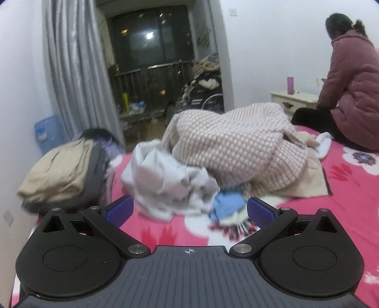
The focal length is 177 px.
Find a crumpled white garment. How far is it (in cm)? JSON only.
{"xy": [165, 179], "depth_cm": 38.0}
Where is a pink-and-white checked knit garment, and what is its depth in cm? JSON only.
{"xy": [236, 144], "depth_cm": 37.0}
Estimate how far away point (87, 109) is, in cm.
131.1
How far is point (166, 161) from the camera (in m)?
0.42
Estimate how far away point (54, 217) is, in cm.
7.2
